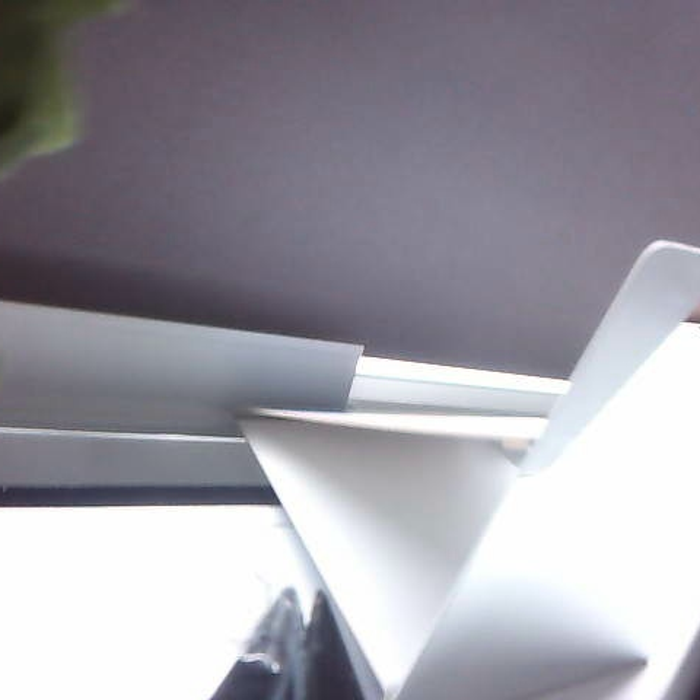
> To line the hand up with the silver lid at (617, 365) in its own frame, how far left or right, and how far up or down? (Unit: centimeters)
right 8.6 centimeters and down 2.4 centimeters
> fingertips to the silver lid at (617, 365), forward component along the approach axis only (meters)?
approximately 0.114 meters
